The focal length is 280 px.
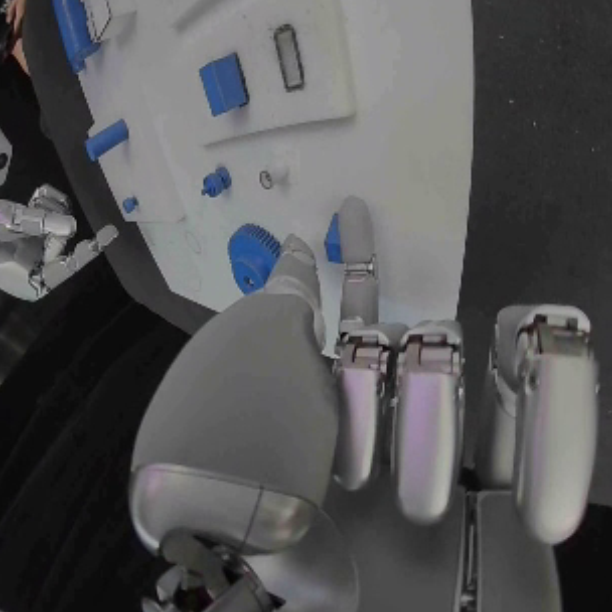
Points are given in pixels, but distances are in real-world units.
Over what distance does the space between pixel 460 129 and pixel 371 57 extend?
0.145ft

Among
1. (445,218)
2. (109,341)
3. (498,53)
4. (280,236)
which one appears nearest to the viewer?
(498,53)

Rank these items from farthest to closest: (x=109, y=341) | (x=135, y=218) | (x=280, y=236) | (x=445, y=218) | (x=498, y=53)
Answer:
(x=109, y=341)
(x=135, y=218)
(x=280, y=236)
(x=445, y=218)
(x=498, y=53)

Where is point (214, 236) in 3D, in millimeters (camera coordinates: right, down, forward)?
(-82, -49, 231)

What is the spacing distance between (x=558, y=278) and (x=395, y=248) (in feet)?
0.292

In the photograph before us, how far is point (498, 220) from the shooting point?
0.102 m

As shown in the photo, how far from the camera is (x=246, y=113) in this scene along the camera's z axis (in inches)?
5.14

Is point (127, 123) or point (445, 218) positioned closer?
point (445, 218)

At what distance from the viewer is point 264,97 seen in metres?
0.119

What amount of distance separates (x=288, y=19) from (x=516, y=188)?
0.115m

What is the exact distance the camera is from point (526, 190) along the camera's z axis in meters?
0.088

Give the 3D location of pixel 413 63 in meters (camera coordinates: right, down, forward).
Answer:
(0.042, -0.078, 0.085)

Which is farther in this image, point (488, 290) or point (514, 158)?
point (488, 290)

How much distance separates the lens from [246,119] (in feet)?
0.436

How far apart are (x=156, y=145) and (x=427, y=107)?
0.685 ft

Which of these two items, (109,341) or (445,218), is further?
(109,341)

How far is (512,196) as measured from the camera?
93 millimetres

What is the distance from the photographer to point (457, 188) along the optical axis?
10.4 cm

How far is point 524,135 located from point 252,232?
16.6 centimetres

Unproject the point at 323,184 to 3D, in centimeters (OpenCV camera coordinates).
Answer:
(0.9, -5.3, 14.2)

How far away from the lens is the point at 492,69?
0.072 m

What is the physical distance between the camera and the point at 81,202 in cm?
51.0

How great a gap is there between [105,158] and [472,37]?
0.345 metres
